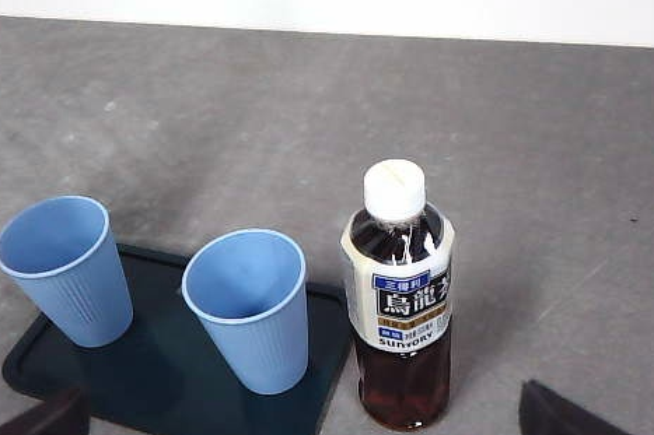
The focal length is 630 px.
> Which way is the bottle label from the fingertips, left or right, and how far? In mm, please.
51 right
> gripper axis vs the dark tea bottle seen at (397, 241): inside 27 mm?
Nope.
> In the photo, does the tray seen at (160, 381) appear to the left of the hand?
Yep.
